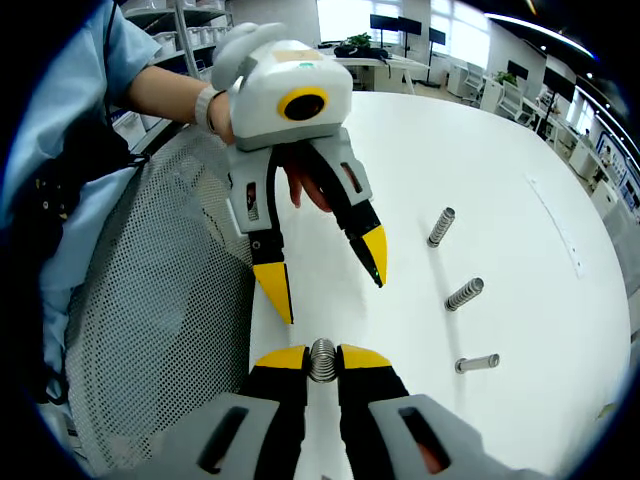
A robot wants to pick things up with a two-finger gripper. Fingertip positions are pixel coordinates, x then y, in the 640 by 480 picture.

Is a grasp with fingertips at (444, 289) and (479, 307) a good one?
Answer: Yes

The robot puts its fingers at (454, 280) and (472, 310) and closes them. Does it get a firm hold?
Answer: Yes

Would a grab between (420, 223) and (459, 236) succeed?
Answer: Yes

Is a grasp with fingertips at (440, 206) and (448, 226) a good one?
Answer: No

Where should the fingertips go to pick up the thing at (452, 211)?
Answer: [[437, 218], [445, 241]]

